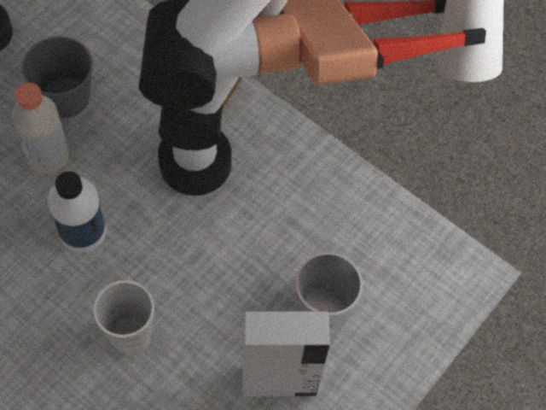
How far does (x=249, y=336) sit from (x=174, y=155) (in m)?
0.333

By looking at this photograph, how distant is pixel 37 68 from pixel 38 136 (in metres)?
0.142

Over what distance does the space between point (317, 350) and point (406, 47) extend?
0.322m

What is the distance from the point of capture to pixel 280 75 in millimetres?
2492

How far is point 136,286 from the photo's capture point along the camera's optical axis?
1.193 meters

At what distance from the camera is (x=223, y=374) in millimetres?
1244

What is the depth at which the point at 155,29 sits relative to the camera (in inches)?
38.43

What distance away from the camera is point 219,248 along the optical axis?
1.316 metres

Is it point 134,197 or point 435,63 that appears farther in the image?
point 134,197

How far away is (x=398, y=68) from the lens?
2513 millimetres

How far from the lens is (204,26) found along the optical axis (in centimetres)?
95.8

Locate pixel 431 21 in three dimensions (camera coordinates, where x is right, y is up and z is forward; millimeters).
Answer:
(389, 450, 2577)

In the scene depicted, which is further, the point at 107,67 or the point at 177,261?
the point at 107,67

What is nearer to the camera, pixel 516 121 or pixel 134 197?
pixel 134 197

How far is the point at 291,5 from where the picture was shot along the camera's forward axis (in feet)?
3.444

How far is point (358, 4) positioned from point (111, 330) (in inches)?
19.09

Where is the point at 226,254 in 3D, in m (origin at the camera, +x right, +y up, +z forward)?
(-0.058, -0.062, 1.312)
